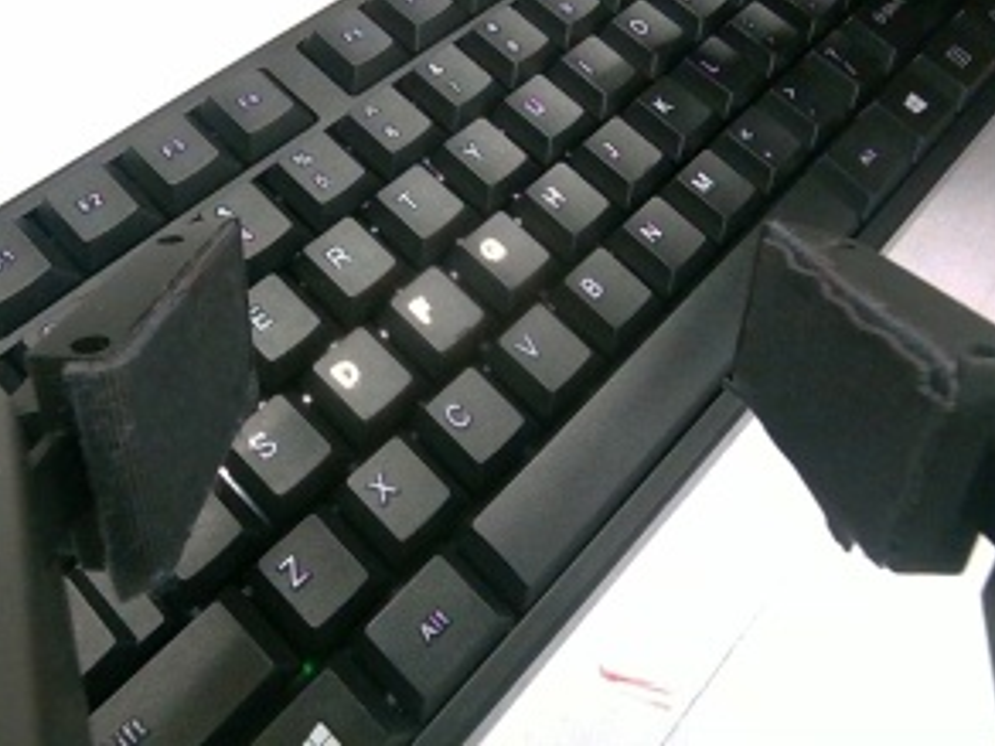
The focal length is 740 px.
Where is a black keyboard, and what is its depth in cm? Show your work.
Location: (502, 154)
Edge pixels: (313, 18), (632, 538)
Size in the image = sqrt((632 - 313)^2 + (538 - 18)^2) = 610 px
Real size ≈ 12.8 cm
Depth = focal length * real size / size in the image = 740 * 12.8 / 610 = 15.5 cm
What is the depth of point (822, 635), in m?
0.140
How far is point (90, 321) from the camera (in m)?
0.078
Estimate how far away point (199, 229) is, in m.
0.098
